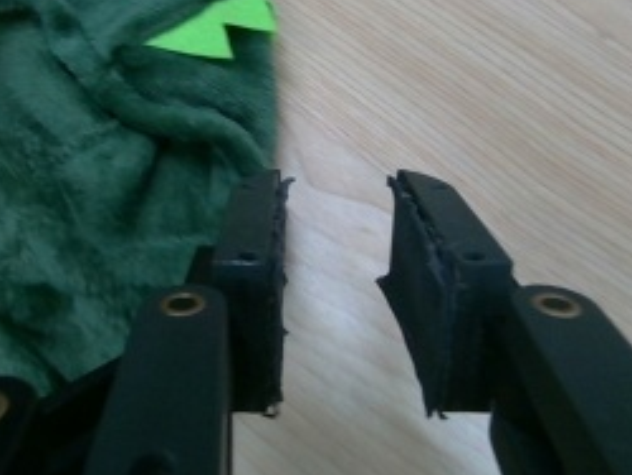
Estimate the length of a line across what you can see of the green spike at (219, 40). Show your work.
True size: about 1.6 cm
Opposite edges: (202, 11), (230, 59)
Apparent size = sqrt((230 - 202)^2 + (59 - 11)^2) = 56 px
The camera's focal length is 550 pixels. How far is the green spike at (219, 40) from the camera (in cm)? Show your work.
Depth = focal length * true size / apparent size = 550 * 1.6 / 56 = 15.7 cm
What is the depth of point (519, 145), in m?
0.157
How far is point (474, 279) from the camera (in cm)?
7.3
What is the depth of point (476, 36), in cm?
17.3
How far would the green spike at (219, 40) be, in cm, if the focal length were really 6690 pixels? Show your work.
Depth = focal length * true size / apparent size = 6690 * 1.6 / 56 = 191.1 cm
